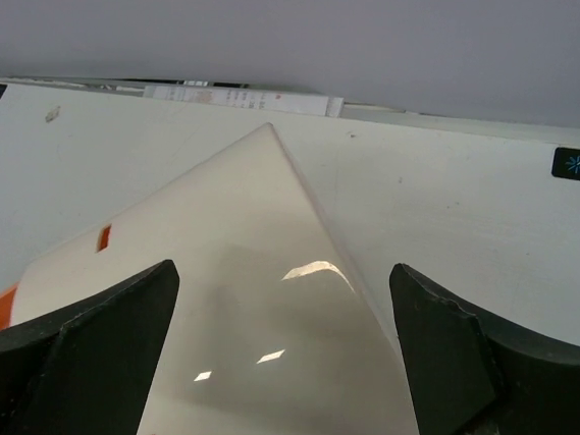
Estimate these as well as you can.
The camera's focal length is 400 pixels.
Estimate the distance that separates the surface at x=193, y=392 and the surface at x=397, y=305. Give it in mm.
Roughly 92 mm in a straight line.
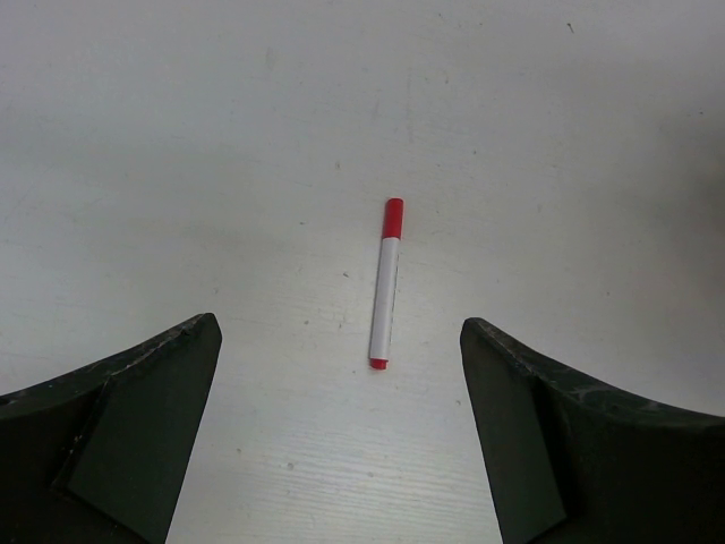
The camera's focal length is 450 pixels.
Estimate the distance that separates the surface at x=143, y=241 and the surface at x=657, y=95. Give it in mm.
Roughly 456 mm in a straight line.
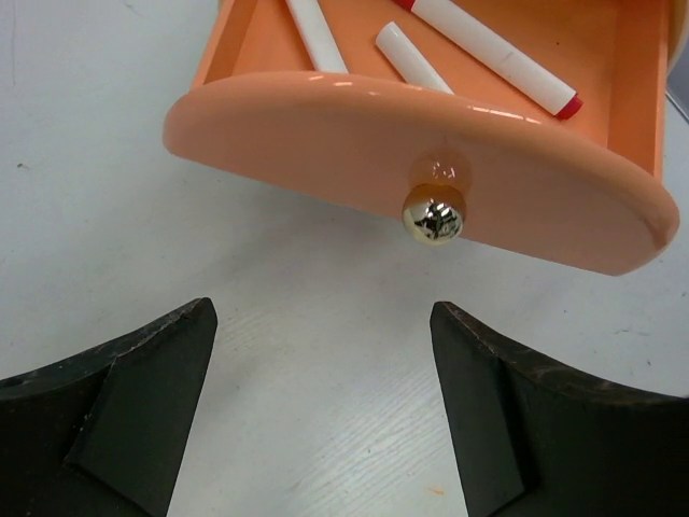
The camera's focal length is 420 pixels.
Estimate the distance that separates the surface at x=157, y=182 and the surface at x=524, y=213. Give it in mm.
Roughly 288 mm in a straight line.
